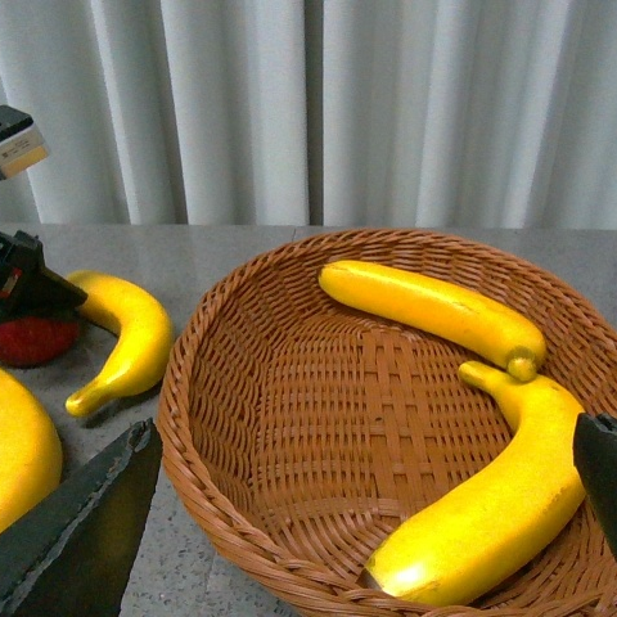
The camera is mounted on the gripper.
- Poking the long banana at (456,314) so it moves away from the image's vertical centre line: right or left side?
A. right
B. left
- B
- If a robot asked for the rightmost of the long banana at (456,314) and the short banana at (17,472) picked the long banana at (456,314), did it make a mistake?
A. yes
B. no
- B
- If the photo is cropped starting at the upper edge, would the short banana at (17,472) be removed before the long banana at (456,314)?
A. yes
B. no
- B
